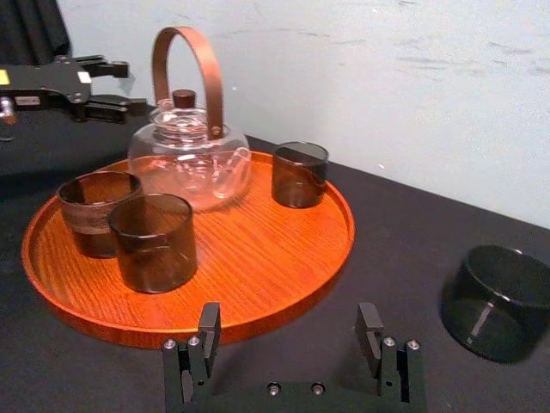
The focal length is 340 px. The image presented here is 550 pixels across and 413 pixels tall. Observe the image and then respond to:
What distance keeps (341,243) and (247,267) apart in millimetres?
102

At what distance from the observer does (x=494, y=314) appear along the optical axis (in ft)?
0.746

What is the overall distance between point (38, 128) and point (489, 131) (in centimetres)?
71.9

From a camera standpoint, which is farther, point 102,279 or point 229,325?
point 102,279

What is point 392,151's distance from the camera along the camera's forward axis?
1.594 feet

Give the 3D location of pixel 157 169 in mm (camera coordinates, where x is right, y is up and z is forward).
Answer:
(-126, 45, 358)

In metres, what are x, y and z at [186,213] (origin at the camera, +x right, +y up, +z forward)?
(-0.078, -0.002, 0.291)

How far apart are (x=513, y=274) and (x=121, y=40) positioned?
0.833m

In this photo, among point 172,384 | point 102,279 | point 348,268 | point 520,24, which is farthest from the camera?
point 520,24

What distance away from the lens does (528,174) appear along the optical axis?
39.9cm

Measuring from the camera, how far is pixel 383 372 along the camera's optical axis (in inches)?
5.61

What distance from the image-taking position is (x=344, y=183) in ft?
1.563

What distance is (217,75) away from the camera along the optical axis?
31.9cm

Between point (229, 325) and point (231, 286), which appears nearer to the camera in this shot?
point (229, 325)

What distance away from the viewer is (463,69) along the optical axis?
0.396m

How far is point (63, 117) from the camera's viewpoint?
26.30 inches

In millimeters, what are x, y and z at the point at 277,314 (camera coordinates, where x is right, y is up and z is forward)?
(0, -77, 252)

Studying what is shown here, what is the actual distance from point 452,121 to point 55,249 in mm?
471

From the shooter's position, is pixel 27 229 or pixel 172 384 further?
pixel 27 229

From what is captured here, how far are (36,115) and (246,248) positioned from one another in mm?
602

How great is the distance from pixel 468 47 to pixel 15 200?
1.840ft

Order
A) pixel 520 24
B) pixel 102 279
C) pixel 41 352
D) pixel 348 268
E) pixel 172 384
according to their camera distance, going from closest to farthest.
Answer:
pixel 172 384 < pixel 41 352 < pixel 102 279 < pixel 348 268 < pixel 520 24

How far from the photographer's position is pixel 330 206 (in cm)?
40.8
